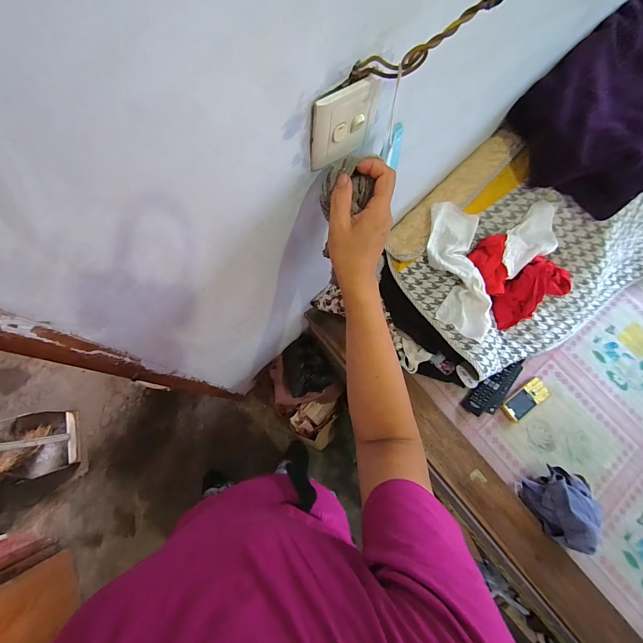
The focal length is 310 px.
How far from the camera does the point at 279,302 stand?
2.194 ft

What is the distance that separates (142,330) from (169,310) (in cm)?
4.4

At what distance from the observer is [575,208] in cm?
72.3

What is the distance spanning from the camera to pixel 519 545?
701mm

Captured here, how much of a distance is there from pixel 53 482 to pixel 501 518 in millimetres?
1586

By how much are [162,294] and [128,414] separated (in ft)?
4.058

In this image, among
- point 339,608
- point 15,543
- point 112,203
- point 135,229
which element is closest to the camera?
point 339,608

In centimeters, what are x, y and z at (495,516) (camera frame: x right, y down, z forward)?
(40.0, 44.8, 71.9)

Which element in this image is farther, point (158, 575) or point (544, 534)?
point (544, 534)

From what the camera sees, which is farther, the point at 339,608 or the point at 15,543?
the point at 15,543

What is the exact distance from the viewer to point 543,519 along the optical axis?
2.335ft

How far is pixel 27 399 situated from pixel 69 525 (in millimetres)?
548

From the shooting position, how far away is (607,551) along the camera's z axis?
72.1 centimetres

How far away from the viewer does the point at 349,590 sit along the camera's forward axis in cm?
23.5

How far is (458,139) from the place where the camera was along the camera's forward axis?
0.648m

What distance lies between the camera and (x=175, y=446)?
52.13 inches

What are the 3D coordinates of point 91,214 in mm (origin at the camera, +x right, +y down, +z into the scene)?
(-178, -83, 243)

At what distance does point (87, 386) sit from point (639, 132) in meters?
1.874

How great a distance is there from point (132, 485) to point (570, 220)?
5.625 feet

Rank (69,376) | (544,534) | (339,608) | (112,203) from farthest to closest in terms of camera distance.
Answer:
(69,376), (544,534), (112,203), (339,608)

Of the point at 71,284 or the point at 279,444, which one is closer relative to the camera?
the point at 71,284

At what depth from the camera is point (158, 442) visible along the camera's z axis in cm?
132.8

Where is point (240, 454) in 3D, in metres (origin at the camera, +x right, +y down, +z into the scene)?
(-0.346, 0.569, 1.337)
